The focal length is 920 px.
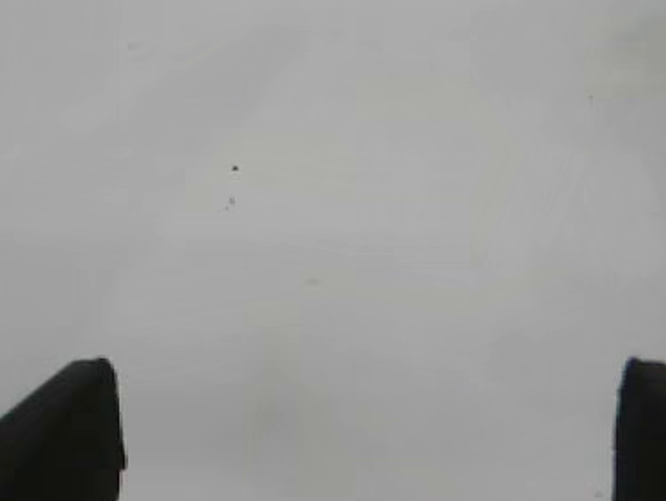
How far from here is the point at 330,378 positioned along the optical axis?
1.230 feet

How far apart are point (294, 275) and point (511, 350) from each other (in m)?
0.098

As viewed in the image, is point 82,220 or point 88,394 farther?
point 82,220

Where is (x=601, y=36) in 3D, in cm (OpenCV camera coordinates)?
(14.0, -11.2, 47.4)

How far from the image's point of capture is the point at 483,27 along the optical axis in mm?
482

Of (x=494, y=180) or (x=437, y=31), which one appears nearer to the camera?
(x=494, y=180)

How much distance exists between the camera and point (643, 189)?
41.8 centimetres

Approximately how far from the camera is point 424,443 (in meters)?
0.358

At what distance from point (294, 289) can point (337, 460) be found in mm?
79

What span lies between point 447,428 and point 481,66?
0.197m

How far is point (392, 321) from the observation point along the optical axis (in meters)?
0.387

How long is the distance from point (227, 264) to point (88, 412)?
300mm

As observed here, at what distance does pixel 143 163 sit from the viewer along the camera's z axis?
442mm

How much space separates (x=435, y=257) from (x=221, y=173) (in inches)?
4.33

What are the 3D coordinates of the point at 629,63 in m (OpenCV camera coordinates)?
(0.151, -0.095, 0.462)

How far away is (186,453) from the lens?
0.361 m

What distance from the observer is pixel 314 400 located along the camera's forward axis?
370mm

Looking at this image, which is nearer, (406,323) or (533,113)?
(406,323)

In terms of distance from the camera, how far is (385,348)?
38.1cm

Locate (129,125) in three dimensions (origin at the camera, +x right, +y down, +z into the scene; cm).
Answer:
(-10.0, -6.2, 45.6)

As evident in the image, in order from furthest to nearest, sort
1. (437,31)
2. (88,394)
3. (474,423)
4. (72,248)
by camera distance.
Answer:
(437,31), (72,248), (474,423), (88,394)

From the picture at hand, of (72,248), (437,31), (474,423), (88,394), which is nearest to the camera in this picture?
(88,394)

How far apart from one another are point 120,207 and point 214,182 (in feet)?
0.146
